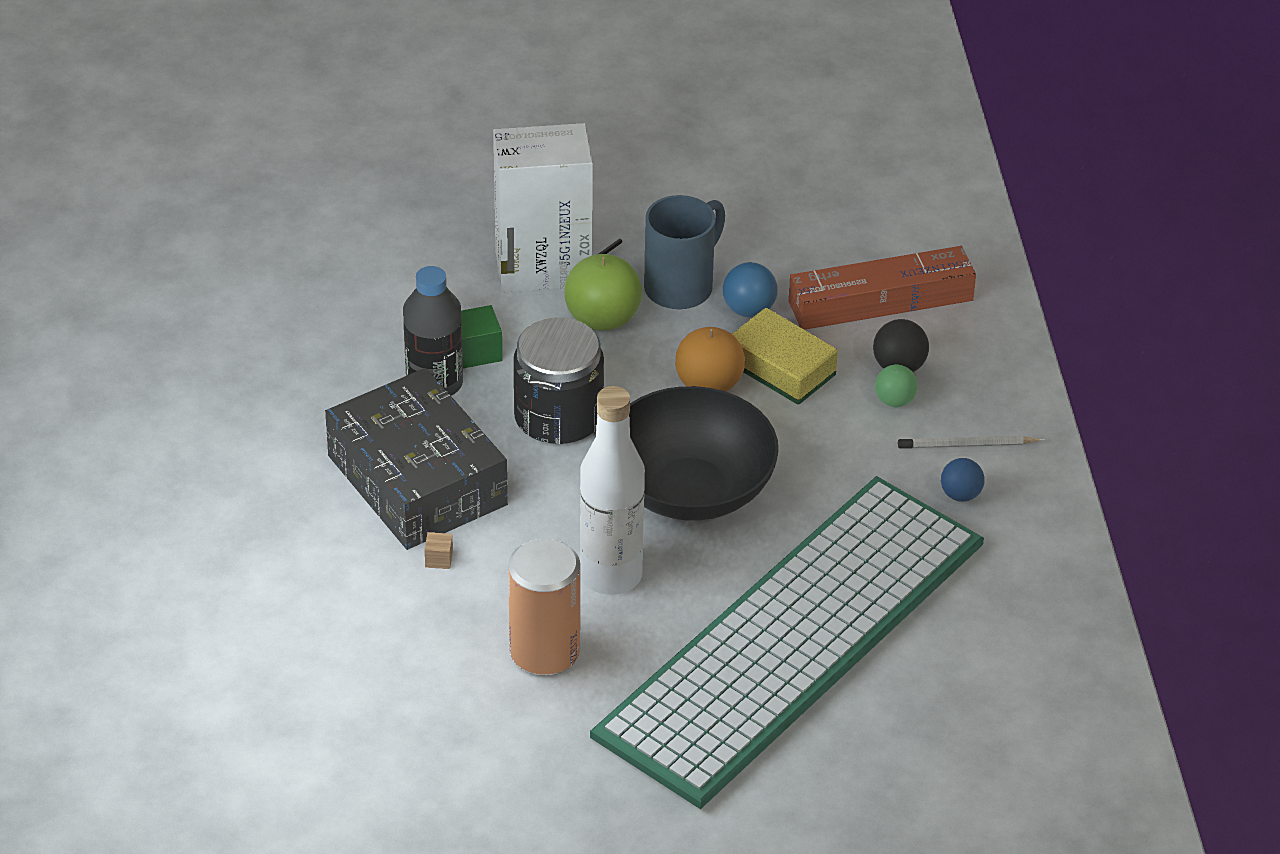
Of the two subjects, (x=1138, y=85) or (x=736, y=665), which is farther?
(x=1138, y=85)

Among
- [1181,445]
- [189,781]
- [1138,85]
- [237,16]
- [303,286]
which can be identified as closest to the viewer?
[189,781]

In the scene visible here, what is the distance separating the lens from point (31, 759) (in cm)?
315.1

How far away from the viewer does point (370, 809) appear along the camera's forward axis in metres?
3.115

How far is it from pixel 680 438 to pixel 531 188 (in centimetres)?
30.3

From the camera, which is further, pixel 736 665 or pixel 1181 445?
pixel 1181 445

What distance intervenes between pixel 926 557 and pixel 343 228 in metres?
0.766

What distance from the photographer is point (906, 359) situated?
11.474 feet

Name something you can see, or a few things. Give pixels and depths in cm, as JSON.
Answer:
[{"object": "box", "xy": [541, 204], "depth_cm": 353.7}, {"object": "pencil", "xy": [966, 441], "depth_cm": 345.4}]

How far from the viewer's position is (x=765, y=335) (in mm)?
3521

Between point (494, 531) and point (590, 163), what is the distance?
404 mm

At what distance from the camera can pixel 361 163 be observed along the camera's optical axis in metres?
3.761

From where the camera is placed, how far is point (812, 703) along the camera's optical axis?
320.9cm

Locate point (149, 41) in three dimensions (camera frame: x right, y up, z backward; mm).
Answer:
(-552, 434, -3908)

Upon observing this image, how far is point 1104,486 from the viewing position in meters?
4.388

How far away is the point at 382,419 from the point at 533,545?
0.277 meters

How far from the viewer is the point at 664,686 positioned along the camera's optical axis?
3.203 meters

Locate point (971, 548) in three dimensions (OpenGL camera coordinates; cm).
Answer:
(31.9, -11.7, -334.2)
